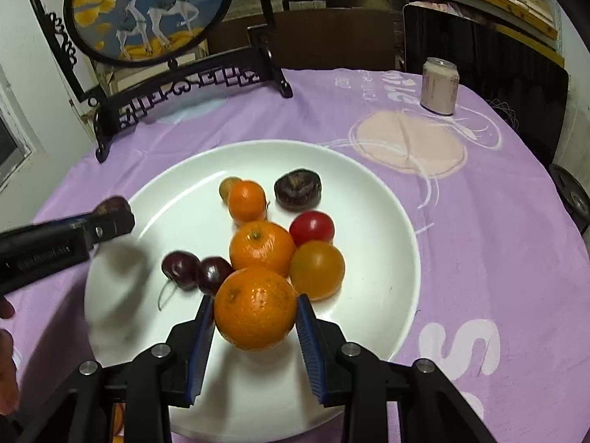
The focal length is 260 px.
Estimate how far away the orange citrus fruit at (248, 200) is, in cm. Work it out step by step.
Physical span ≈ 3.1 cm
Edges: (227, 205), (265, 196)
Span in the image = sqrt((265 - 227)^2 + (205 - 196)^2) = 39 px
Distance = focal length * physical span / span in the image = 260 * 3.1 / 39 = 20.7 cm
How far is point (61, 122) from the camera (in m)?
0.942
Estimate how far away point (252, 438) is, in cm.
9.8
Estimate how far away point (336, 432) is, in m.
0.115
